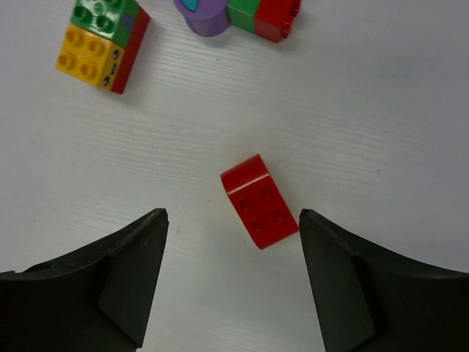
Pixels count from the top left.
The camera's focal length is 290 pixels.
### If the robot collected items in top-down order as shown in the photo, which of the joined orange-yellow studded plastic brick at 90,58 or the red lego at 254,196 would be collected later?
the red lego

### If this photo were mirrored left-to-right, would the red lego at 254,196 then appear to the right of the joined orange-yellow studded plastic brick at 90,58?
no

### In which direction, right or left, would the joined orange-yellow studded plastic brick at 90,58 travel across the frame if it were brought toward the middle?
right

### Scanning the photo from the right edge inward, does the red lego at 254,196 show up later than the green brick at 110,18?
no

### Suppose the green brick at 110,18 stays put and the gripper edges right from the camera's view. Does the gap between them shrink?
no

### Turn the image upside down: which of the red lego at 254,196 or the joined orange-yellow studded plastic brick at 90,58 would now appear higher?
the red lego

